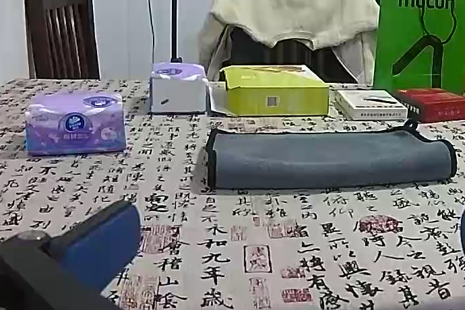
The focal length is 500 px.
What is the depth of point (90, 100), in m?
0.632
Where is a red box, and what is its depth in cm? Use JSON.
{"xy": [437, 104], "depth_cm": 84.2}
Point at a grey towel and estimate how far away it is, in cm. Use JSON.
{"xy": [329, 160], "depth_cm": 57.9}
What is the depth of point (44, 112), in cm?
58.1
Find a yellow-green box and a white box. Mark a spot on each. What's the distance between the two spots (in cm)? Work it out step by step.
Yellow-green box: pixel (275, 91), depth: about 83.7 cm
White box: pixel (178, 89), depth: about 82.1 cm
Offset across the image: about 16.0 cm
Depth offset = 83.7 - 82.1 = 1.6 cm
Total distance = sqrt(offset across the image^2 + depth offset^2) = sqrt(16.0^2 + 1.6^2) = 16.1 cm
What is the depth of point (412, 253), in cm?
42.1
